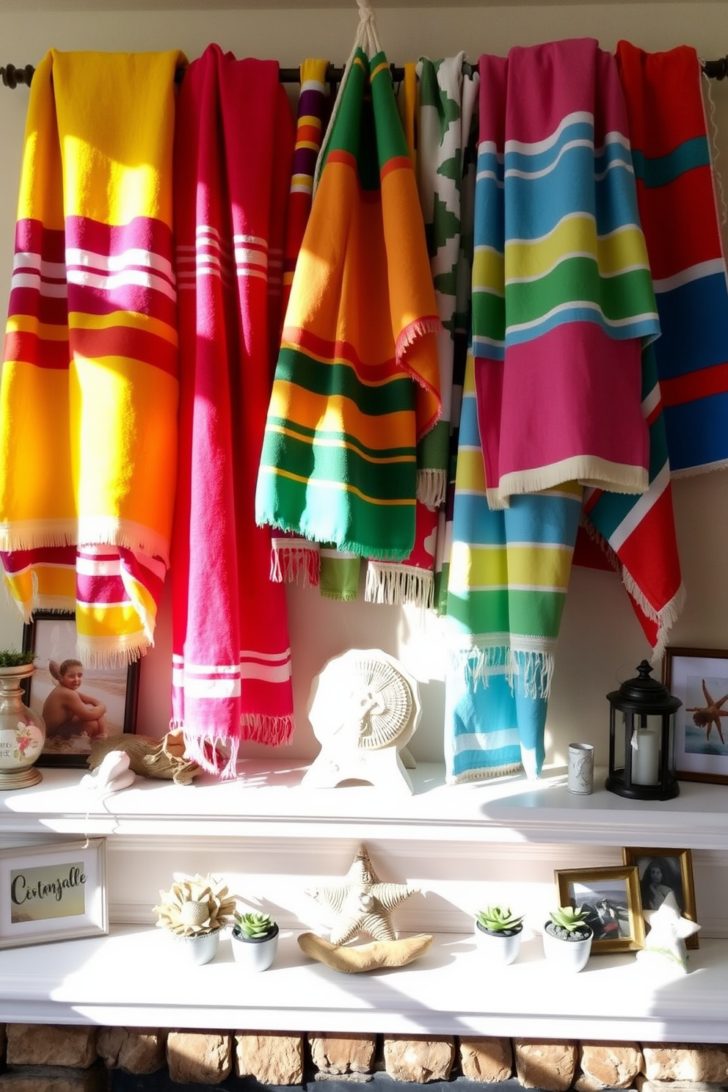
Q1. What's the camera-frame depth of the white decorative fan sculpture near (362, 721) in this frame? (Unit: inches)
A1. 61.6 inches.

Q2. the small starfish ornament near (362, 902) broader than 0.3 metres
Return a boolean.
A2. False

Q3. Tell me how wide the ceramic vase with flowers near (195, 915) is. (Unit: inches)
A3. 4.5 inches.

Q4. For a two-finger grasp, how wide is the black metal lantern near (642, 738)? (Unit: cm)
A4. 9.7 centimetres.

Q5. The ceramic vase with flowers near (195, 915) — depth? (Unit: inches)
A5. 60.7 inches.

